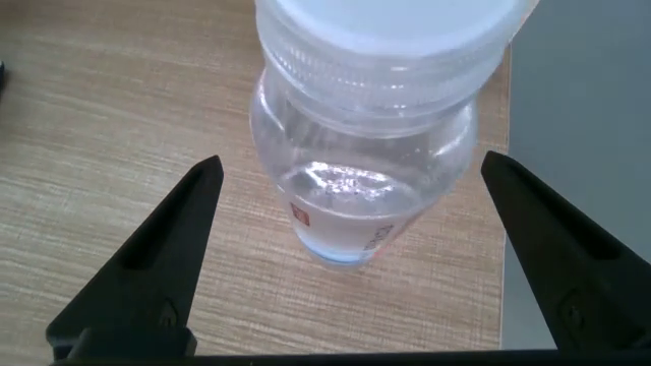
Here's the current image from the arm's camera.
Is the point at (334, 340) nearer the camera than the point at (104, 294) is? (yes/no) -> no
How far does the point at (157, 49) lie from the point of view of this shot, in cm? Leave out the unit. -> 29.0
Report the depth value at the point at (179, 110). Give it in cm. Leave out the unit. -> 26.8
camera to the point at (94, 47) distance pls
Give it in cm. Leave out the unit. -> 28.9
Distance of the point at (100, 197) from the lens, in cm? Leave out the unit. -> 24.2
Work out how far the point at (234, 97) is from the camera's viewpoint. Give it in cm. Leave out the unit. -> 27.3
Next, the distance between the point at (104, 294) and the point at (179, 110). Give it in cm. Leave out the unit. -> 22.6
